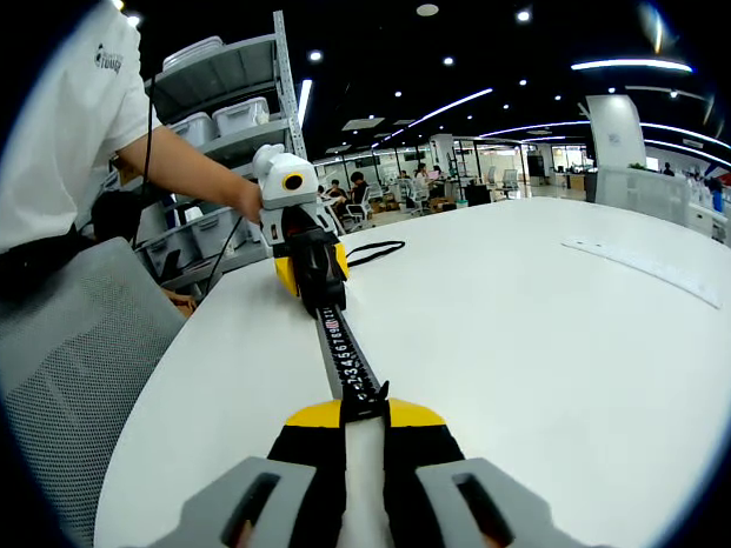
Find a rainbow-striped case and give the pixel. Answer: I can't answer that: there isn't a rainbow-striped case in the photo.
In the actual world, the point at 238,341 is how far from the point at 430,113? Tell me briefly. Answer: The point at 430,113 lies at a distance from the point at 238,341 of about 602.4 centimetres.
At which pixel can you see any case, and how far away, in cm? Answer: 320,271, 23.8 centimetres
